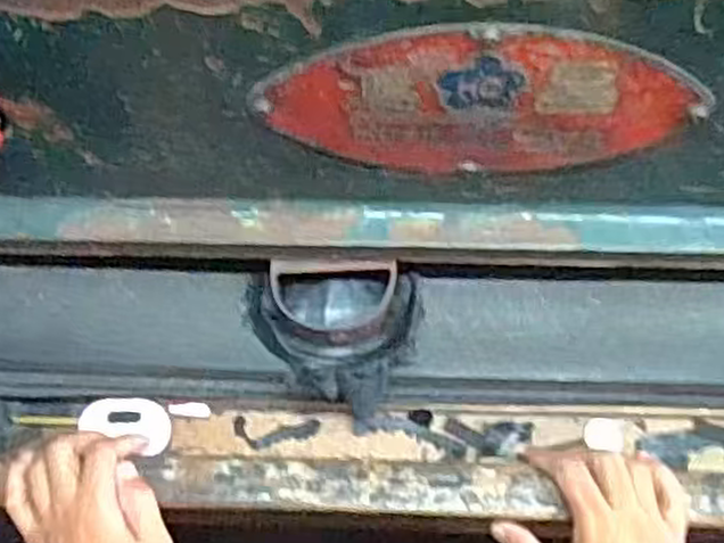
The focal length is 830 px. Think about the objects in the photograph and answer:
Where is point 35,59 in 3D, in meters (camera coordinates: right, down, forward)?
(-0.167, -0.108, 0.424)

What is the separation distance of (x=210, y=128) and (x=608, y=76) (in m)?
0.216

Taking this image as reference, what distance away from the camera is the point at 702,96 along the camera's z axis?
0.438 metres

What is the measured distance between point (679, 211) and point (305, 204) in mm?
241

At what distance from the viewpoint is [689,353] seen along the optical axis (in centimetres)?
57.3

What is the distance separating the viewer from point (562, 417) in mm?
608

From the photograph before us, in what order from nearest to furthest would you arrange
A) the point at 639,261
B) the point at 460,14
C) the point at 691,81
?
the point at 460,14 → the point at 691,81 → the point at 639,261

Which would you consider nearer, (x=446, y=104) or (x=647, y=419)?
(x=446, y=104)

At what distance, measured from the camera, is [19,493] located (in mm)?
549

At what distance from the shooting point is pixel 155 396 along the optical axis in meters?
0.604

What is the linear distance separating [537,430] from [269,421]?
0.647 feet

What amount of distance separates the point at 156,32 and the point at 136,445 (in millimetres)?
303

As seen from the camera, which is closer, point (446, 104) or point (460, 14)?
point (460, 14)

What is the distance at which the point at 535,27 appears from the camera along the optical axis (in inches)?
15.57

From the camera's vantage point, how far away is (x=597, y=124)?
465 mm

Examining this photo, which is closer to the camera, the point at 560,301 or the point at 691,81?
the point at 691,81

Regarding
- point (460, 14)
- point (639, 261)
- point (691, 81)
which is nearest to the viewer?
point (460, 14)

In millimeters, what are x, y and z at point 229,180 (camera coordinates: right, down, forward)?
(-84, -57, 521)

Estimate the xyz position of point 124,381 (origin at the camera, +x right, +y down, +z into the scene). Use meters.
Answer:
(-0.175, 0.081, 0.603)

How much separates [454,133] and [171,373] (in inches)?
10.70

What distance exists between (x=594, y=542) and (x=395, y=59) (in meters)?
0.315

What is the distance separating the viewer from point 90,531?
52.5 centimetres

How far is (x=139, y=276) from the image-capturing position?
60.1cm
